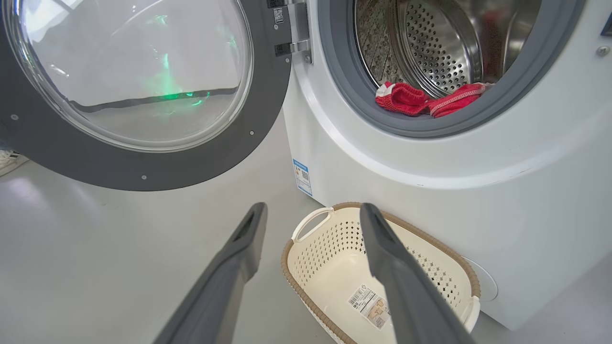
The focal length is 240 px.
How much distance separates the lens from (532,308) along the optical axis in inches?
13.23

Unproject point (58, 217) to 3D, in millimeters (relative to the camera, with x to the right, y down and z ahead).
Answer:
(-835, 94, 772)

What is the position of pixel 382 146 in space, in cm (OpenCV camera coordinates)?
(14.2, -7.9, 42.6)

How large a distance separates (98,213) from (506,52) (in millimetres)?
1223

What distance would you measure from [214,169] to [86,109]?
19.6 centimetres

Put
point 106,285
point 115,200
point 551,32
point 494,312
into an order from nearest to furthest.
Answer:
point 551,32 → point 494,312 → point 106,285 → point 115,200

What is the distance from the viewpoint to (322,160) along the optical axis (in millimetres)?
562

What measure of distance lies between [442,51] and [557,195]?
497 mm

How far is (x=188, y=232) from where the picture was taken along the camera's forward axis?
68.1 cm

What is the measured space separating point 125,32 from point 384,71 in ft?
1.84

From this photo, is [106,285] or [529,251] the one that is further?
[106,285]

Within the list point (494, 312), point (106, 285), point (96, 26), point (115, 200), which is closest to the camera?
point (96, 26)

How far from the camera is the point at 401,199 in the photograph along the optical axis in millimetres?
430

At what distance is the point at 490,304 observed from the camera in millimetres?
397

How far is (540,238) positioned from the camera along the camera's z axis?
281 mm

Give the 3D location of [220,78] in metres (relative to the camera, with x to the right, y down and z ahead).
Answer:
(-0.138, -0.186, 0.390)

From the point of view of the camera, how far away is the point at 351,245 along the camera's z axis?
56.3 cm

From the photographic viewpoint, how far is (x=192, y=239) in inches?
26.06

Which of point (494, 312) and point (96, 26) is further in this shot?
point (494, 312)

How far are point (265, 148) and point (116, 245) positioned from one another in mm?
626

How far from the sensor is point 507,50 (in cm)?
48.0

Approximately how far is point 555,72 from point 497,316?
1.290ft

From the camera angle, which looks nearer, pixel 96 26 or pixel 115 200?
pixel 96 26
